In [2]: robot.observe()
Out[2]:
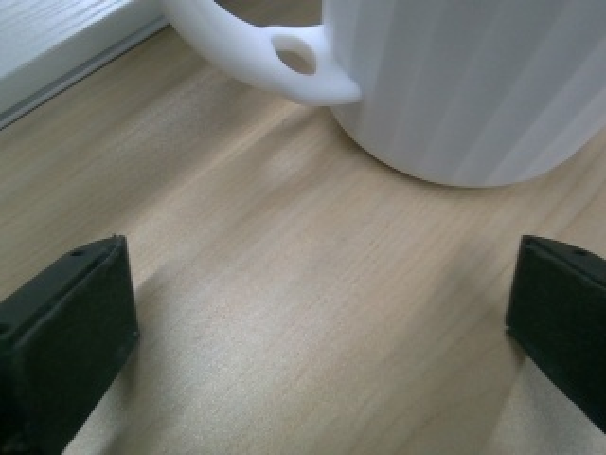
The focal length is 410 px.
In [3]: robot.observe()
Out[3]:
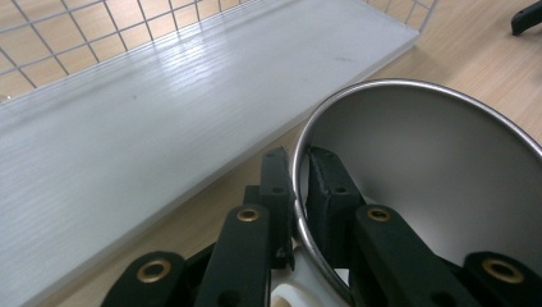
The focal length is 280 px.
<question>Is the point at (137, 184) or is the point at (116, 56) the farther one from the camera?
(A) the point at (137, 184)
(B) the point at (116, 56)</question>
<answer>(B) the point at (116, 56)</answer>
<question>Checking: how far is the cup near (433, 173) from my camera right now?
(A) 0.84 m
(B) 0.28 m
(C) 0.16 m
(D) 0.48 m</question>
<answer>(C) 0.16 m</answer>
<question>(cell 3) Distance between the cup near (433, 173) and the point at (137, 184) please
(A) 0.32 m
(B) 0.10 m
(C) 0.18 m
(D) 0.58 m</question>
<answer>(C) 0.18 m</answer>
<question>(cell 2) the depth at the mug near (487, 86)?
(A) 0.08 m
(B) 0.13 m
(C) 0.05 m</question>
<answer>(A) 0.08 m</answer>
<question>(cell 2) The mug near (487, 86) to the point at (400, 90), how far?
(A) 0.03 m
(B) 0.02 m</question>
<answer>(B) 0.02 m</answer>
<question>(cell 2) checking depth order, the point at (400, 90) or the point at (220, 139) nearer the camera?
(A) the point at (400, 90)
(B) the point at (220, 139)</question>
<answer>(A) the point at (400, 90)</answer>
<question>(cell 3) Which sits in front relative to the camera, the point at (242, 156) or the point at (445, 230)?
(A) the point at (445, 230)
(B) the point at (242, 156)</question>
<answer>(A) the point at (445, 230)</answer>
